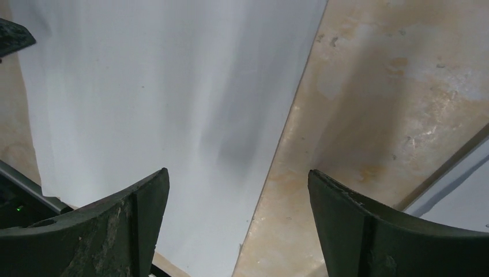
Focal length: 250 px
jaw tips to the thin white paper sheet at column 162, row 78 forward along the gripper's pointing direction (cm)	6.0
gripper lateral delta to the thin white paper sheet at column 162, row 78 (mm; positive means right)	-51
